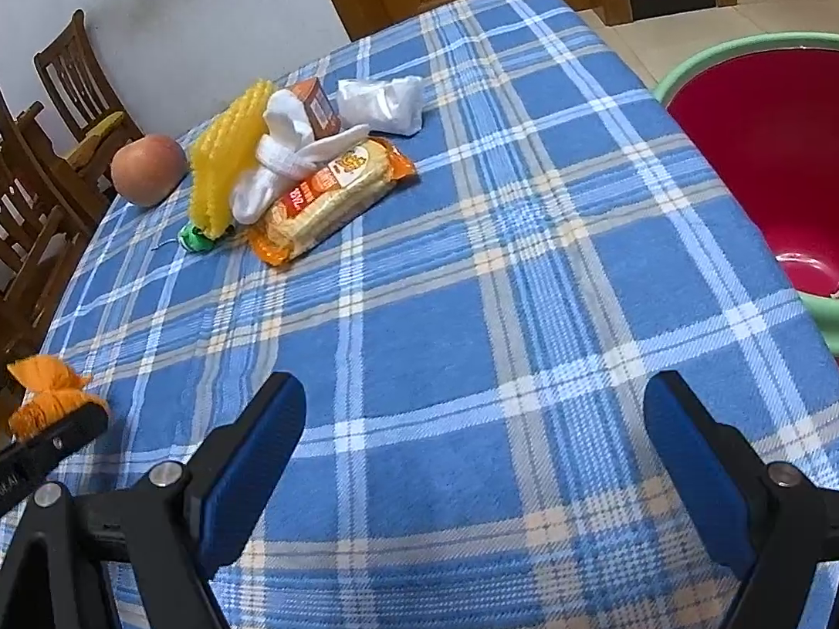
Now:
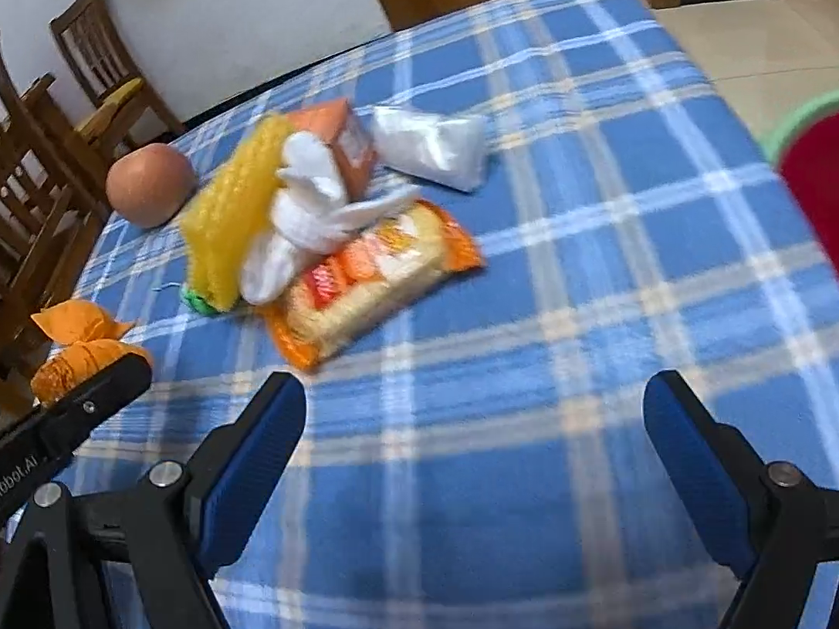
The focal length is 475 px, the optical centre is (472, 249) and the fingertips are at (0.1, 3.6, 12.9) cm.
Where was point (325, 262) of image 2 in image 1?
[298, 186]
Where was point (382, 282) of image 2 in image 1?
[340, 190]
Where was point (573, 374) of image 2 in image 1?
[484, 236]
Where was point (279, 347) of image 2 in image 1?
[259, 258]
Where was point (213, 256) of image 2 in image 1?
[213, 176]
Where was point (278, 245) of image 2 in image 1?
[262, 175]
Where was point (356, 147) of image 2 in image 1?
[323, 113]
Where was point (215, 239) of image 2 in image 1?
[215, 160]
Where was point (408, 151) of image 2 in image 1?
[363, 110]
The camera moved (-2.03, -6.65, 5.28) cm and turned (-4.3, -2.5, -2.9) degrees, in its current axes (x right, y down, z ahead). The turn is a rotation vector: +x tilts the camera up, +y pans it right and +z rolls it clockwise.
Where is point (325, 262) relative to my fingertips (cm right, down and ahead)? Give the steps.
Match in image 1: (298, 186)
Lens distortion: small
Corrected for the turn = (298, 186) rotated by (4.3, 2.5, 2.9) degrees = (323, 142)
Parallax in y = 142 - 262 = -120 px
Pixels from centre = 142 - 249 = -107 px
Depth = (focal length · move down - pixels from centre · move ahead) / parallax = (475 · (-6.65) - (-107) · 5.28) / (-120) = (-3158.75 - (-564.96)) / (-120) = -2593.79 / (-120) = 21.6 cm
Right of the camera ≈ -7.0 cm
Down from the camera ≈ 0.6 cm
Offset = (right, down, depth) - fingertips = (-7.0, 0.6, 21.6) - (0.1, 3.6, 12.9) = (-7.1, -3.0, 8.7) cm
Would closing now pinch that exact spot? no
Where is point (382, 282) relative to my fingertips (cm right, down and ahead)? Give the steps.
Match in image 1: (340, 190)
Lens distortion: small
Corrected for the turn = (340, 190) rotated by (4.3, 2.5, 2.9) degrees = (365, 148)
Parallax in y = 148 - 282 = -134 px
Pixels from centre = 148 - 249 = -101 px
Depth = (focal length · move down - pixels from centre · move ahead) / parallax = (475 · (-6.65) - (-101) · 5.28) / (-134) = (-3158.75 - (-533.28)) / (-134) = -2625.47 / (-134) = 19.6 cm
Right of the camera = (x - centre x) · depth / focal length = (382 - 472) · 19.6 / 475 = -3.7 cm
Down from the camera = (y - centre y) · depth / focal length = (282 - 249) · 19.6 / 475 = 1.4 cm
Offset = (right, down, depth) - fingertips = (-3.7, 1.4, 19.6) - (0.1, 3.6, 12.9) = (-3.8, -2.2, 6.7) cm
Would closing now pinch that exact spot? no
